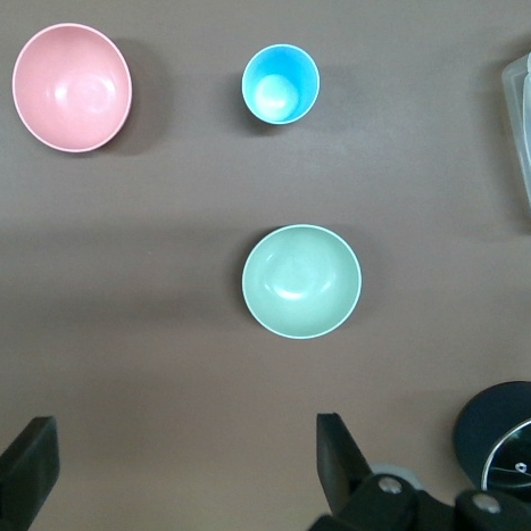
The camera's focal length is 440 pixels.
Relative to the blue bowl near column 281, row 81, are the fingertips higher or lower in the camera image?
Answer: lower
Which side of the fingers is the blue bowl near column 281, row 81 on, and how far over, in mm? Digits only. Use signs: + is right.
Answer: 88
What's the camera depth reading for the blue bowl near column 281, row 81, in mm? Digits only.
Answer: 505
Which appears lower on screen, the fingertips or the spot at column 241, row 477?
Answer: the spot at column 241, row 477
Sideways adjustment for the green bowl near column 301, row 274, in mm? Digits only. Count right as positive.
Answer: 119
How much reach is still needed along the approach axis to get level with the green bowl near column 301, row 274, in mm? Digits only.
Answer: 384
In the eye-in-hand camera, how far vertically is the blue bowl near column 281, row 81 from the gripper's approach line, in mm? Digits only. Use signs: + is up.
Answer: 224
